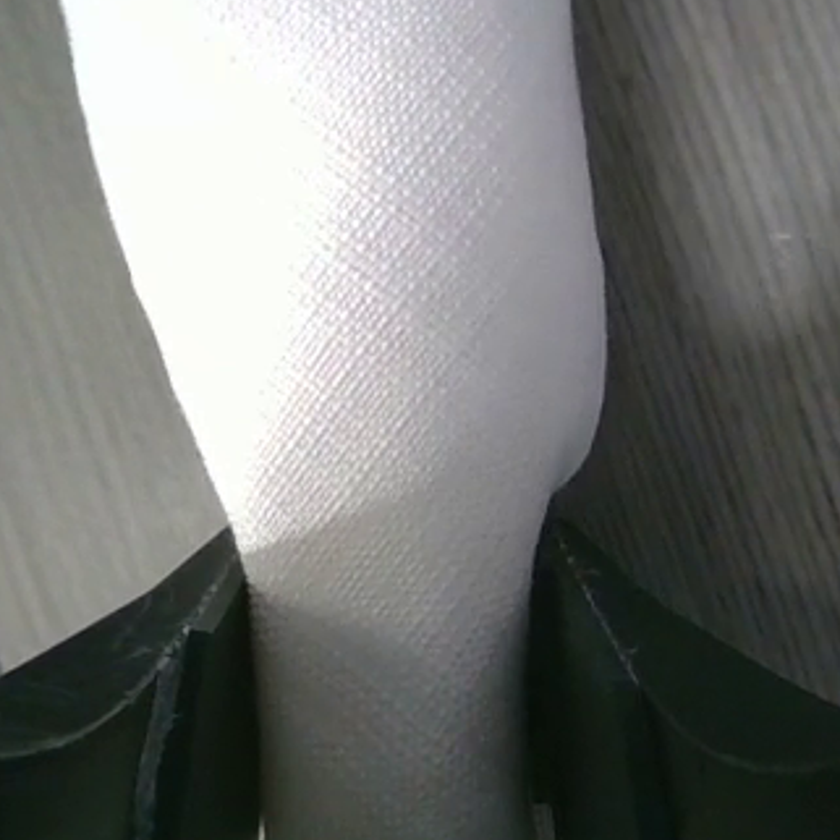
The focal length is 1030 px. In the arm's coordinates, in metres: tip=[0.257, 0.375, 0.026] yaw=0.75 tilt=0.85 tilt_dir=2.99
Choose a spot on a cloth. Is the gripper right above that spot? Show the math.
Cloth: pixel (323, 27)
Where the gripper would land: (454, 519)
Offset right in the picture ≈ 0.010 m (as if seen from straight overhead; perspective puts the point's pixel left of the landing spot)
Offset up in the picture ≈ 0.066 m
Picture right, in the arm's axes = (cos(yaw), sin(yaw)) = (cos(0.75), sin(0.75)) = (0.732, 0.682)
Picture up, in the arm's axes = (-sin(yaw), cos(yaw)) = (-0.682, 0.732)
Move = offset right · picture right + offset up · picture up = 0.010 · (0.732, 0.682) + 0.066 · (-0.682, 0.732) = (-0.038, 0.055) m
New position = tip + move = (0.257, 0.375) + (-0.038, 0.055) = (0.219, 0.430) m
Length of the move = √((-0.038)² + 0.055²) = 0.067 m
Lined up (within 0.02 m)? 0.067 ≥ 0.02, so no
